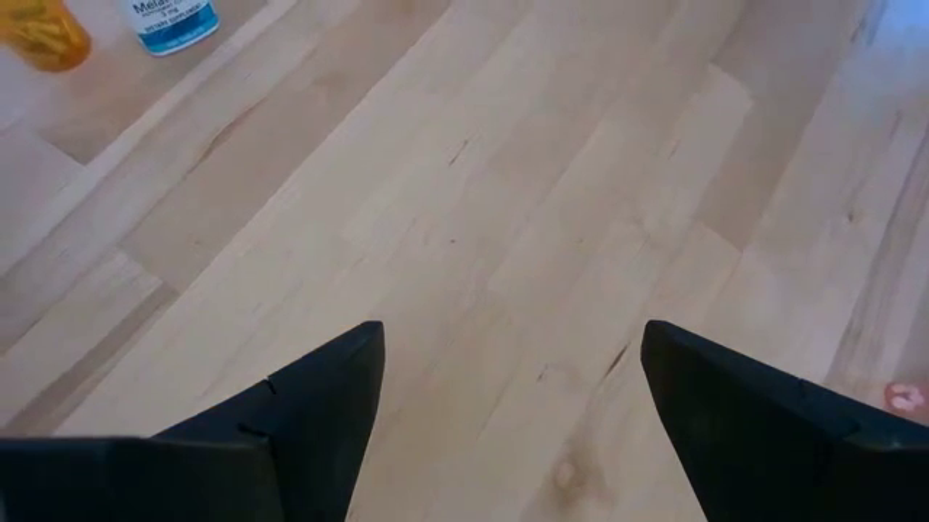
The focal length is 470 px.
Dragging the orange bottle seen at (44, 34) to the left in the image: toward the centre or away from the centre?
Options: toward the centre | away from the centre
away from the centre
After a left-right mirror of this image, would the white bottle seen at (172, 22) sit in the left or right half?
Options: left | right
right
If you were aiming the camera, would you swing it right or left to put the orange bottle seen at (44, 34) dead centre?
Options: left | right
left
To keep a napkin apart from the white bottle seen at (172, 22), which side of the photo, right or left, should it be placed on?
Options: left | right
right
